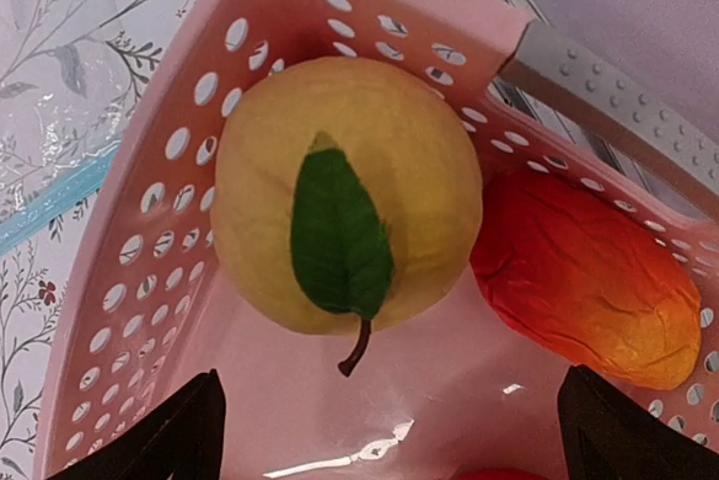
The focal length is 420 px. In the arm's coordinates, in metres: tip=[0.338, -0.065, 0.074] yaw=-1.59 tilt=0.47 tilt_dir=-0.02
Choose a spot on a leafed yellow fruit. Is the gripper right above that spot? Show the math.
Leafed yellow fruit: at (404, 142)
Where the gripper would land: (390, 323)
Offset right in the image ≈ 0.004 m
Offset up in the image ≈ 0.060 m
Image right, in the arm's axes = (cos(yaw), sin(yaw)) = (cos(-1.59), sin(-1.59)) = (-0.019, -1.000)
Image up, in the arm's axes = (-sin(yaw), cos(yaw)) = (1.000, -0.019)
Move = offset right × image right + offset up × image up = 0.004 × (-0.019, -1.000) + 0.060 × (1.000, -0.019) = (0.060, -0.005) m
Target = tip + move = (0.338, -0.065) + (0.060, -0.005) = (0.398, -0.070) m
Distance to move = √(0.060² + (-0.005)²) = 0.060 m
Lined up (within 0.02 m)? 0.060 ≥ 0.02, so no
